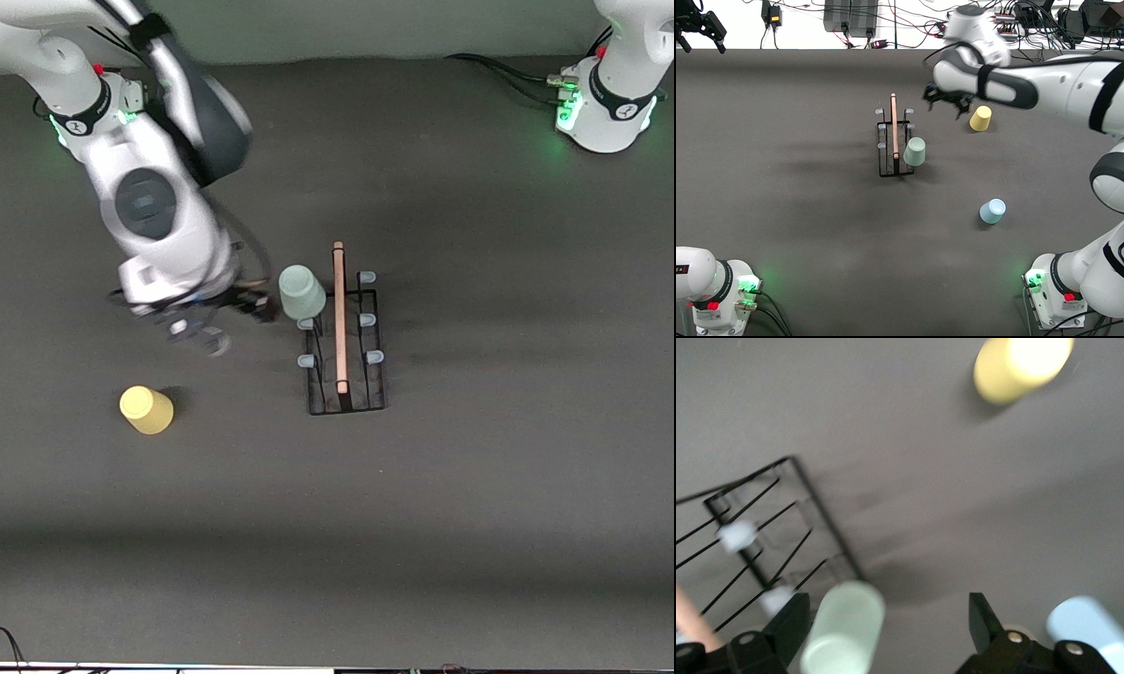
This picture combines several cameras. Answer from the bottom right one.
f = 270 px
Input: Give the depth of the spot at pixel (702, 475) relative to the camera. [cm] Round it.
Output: 34 cm
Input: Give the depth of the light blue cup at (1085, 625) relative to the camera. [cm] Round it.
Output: 36 cm
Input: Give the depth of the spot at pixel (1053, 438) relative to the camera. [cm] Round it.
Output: 34 cm
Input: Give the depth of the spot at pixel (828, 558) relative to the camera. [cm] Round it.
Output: 38 cm
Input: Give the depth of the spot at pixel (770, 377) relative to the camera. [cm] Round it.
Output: 32 cm
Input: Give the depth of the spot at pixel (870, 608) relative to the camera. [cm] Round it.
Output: 29 cm
